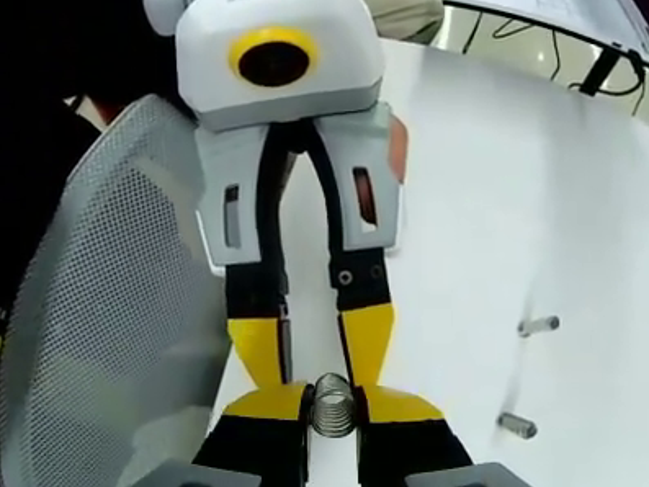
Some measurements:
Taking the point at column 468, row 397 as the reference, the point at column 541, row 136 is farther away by 0.079 m.
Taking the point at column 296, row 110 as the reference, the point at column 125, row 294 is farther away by 0.110 m.
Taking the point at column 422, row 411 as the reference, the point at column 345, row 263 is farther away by 0.048 m.
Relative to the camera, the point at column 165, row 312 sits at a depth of 0.276 m.
